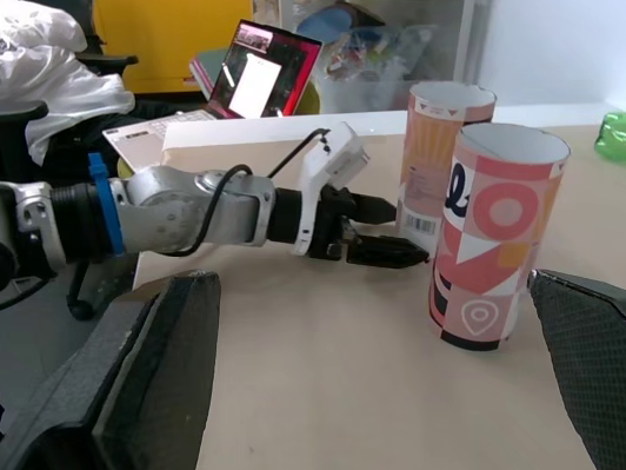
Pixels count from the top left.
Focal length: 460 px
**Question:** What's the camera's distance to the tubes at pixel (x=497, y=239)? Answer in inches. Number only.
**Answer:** 11.3

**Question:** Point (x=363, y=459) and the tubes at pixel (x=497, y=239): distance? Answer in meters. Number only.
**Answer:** 0.156

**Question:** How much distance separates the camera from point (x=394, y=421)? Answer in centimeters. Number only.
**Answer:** 28.3

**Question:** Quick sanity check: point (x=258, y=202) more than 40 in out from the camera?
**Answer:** no

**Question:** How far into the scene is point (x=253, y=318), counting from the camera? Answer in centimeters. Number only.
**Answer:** 35.9

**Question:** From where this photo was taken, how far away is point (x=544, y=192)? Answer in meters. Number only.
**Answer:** 0.273

